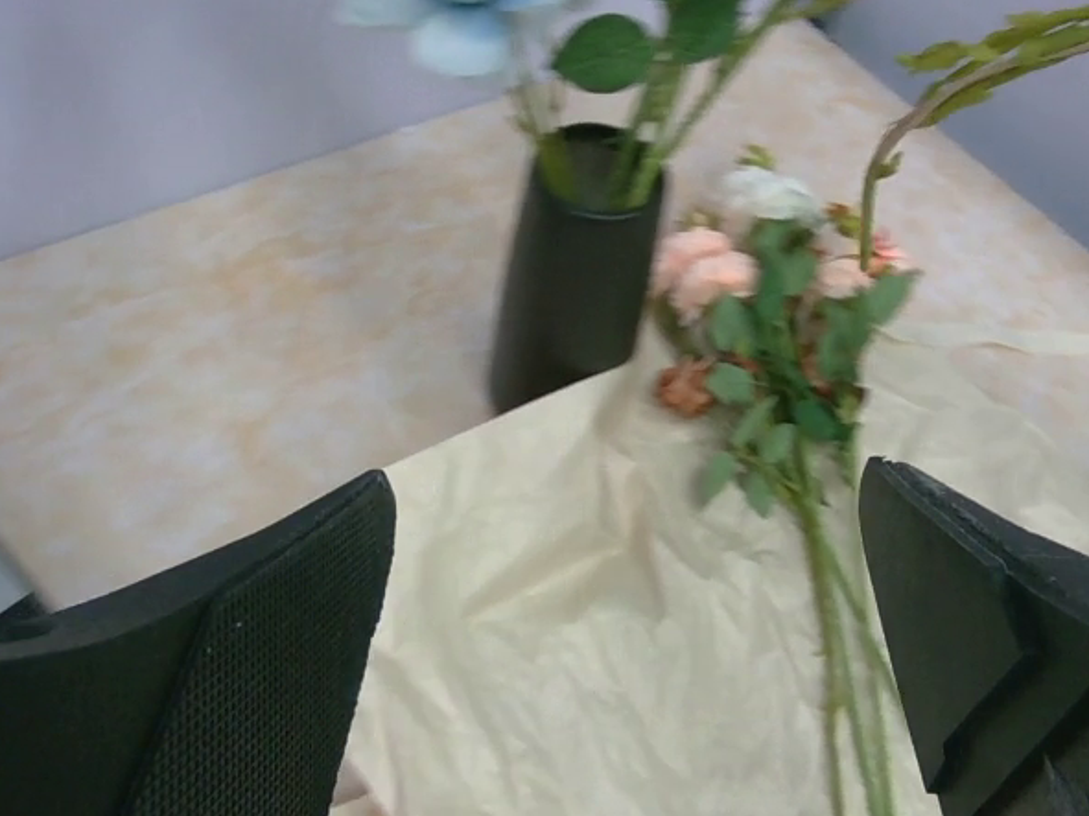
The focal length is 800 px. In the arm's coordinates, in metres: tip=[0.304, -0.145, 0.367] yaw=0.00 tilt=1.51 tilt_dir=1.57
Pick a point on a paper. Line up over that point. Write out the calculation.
Paper: pixel (594, 673)
Where the gripper would land: (539, 789)
Error right in the picture ≈ 0.026 m
Error up in the picture ≈ 0.062 m
Picture right, in the arm's axes = (cos(yaw), sin(yaw)) = (cos(0.00), sin(0.00)) = (1.000, 0.000)
Picture up, in the arm's axes = (-sin(yaw), cos(yaw)) = (0.000, 1.000)
Move = error right × picture right + error up × picture up = 0.026 × (1.000, 0.000) + 0.062 × (0.000, 1.000) = (0.026, 0.062) m
New position = tip + move = (0.304, -0.145) + (0.026, 0.062) = (0.330, -0.083) m
Distance to move = √(0.026² + 0.062²) = 0.067 m
Already lined up (within 0.02 m)? 0.067 ≥ 0.02, so no
